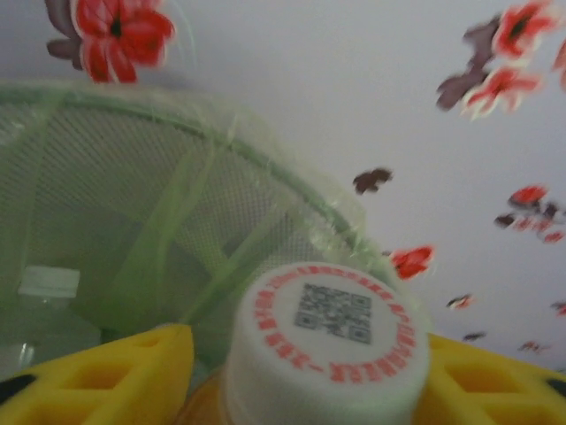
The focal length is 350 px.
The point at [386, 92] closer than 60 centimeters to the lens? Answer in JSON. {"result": true}
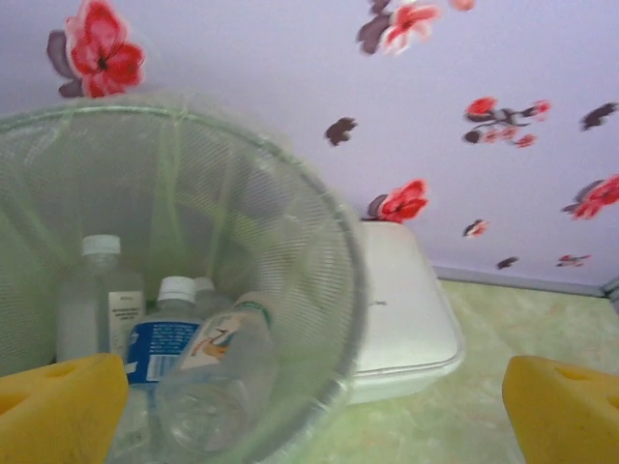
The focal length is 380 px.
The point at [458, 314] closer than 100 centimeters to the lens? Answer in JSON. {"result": true}
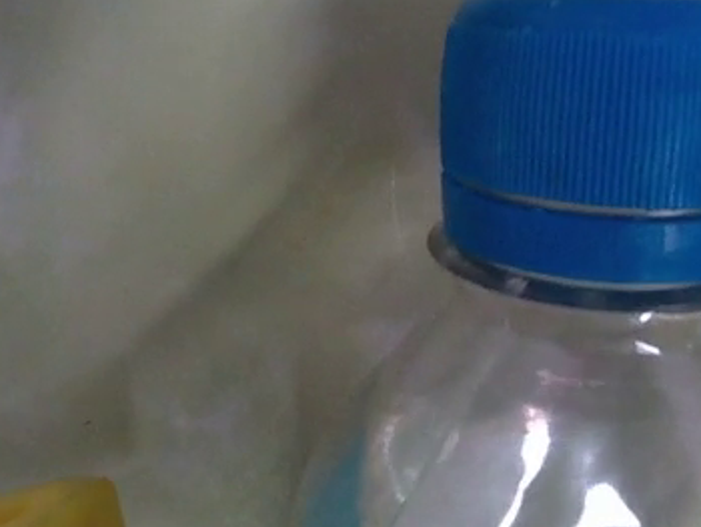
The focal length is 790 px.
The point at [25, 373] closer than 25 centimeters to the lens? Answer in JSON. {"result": true}
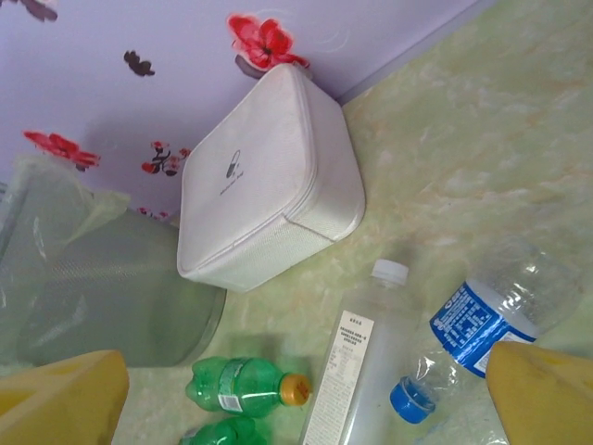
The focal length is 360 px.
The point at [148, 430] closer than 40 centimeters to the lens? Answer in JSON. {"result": false}
